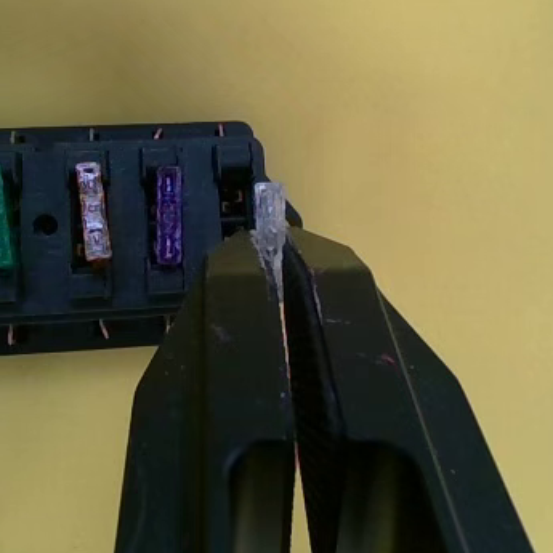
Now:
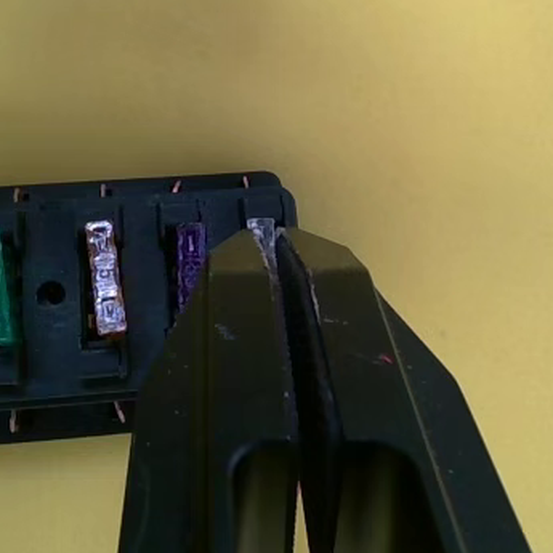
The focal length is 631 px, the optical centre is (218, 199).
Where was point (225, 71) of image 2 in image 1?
[160, 35]
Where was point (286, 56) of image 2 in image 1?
[214, 26]
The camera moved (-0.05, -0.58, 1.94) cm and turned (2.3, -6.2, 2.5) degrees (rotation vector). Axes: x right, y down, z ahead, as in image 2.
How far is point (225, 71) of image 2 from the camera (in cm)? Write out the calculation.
Same point in image 1: (160, 35)
Lens distortion: small
Corrected for the turn = (160, 35) rotated by (-2.3, 6.2, -2.5) degrees = (222, 64)
Disparity in y = 64 - 71 = -7 px, too small to triangulate
Estimated depth: about 14.8 cm
